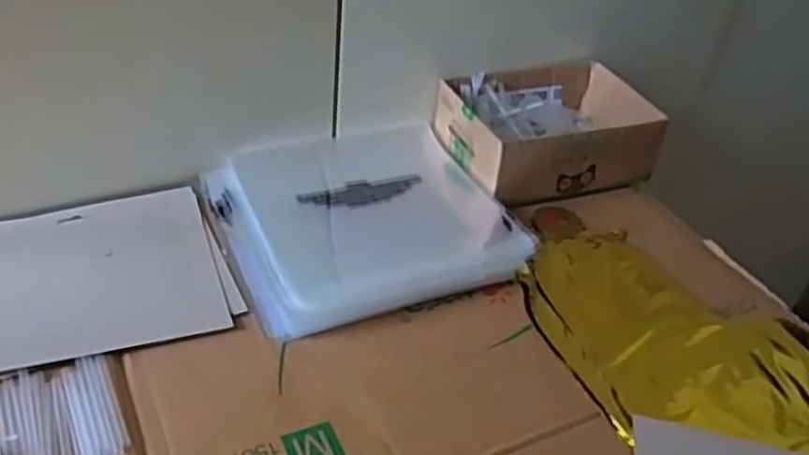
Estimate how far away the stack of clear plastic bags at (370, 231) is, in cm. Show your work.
Opposite edges: (250, 297), (520, 222)
Actual span: about 23.8 cm
Apparent span = sqrt((520 - 250)^2 + (297 - 222)^2) = 280 px
Focal length: about 750 px
Distance from the camera = focal length * actual span / apparent span = 750 * 23.8 / 280 = 63.8 cm
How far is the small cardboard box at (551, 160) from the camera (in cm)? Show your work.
Opposite edges: (446, 147), (667, 117)
Actual span: about 21.6 cm
Apparent span = sqrt((667 - 446)^2 + (147 - 117)^2) = 223 px
Distance from the camera = focal length * actual span / apparent span = 750 * 21.6 / 223 = 72.6 cm
